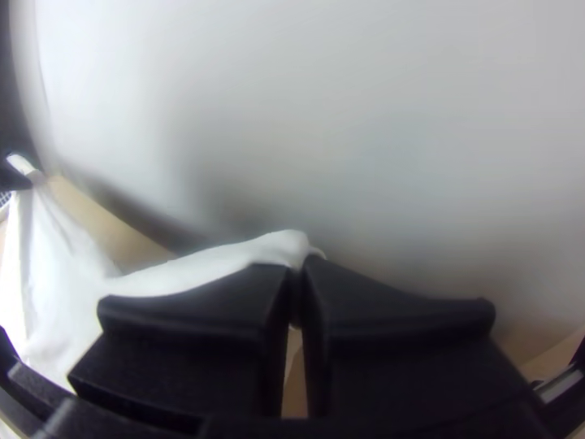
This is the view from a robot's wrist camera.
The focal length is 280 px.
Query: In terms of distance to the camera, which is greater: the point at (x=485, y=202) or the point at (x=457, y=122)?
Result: point at (x=485, y=202)
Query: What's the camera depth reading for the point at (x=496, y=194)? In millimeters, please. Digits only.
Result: 312
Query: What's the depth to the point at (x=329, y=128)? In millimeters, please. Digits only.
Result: 352
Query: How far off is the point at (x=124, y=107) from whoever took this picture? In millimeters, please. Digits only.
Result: 484
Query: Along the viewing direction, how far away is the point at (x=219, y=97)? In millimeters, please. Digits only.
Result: 384
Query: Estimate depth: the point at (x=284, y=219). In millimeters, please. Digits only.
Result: 495
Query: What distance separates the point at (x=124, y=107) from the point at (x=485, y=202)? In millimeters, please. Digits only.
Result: 687
